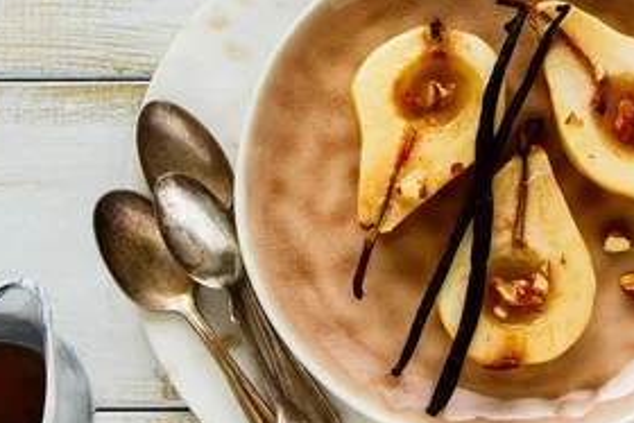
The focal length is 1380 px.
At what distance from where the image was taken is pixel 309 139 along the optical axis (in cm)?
86

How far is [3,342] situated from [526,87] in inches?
13.4

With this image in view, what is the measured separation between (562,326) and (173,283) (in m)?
0.24

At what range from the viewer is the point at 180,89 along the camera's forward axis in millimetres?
873

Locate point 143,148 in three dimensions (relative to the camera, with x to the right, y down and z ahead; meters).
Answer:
(-0.11, -0.04, 0.86)

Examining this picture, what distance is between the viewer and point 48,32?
91cm

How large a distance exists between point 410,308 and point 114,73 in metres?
0.25

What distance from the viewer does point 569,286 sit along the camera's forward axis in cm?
81

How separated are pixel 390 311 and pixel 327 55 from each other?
0.16m

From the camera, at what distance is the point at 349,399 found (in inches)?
33.0

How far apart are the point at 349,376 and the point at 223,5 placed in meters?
0.25

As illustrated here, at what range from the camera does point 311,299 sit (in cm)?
87

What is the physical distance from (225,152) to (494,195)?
0.18 metres

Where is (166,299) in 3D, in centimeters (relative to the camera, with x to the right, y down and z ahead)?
(-9, 6, 87)

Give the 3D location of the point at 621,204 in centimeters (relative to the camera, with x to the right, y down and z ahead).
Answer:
(19, 0, 85)

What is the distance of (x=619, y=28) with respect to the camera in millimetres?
842

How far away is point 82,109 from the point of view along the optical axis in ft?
2.97

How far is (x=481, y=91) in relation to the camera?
809 mm
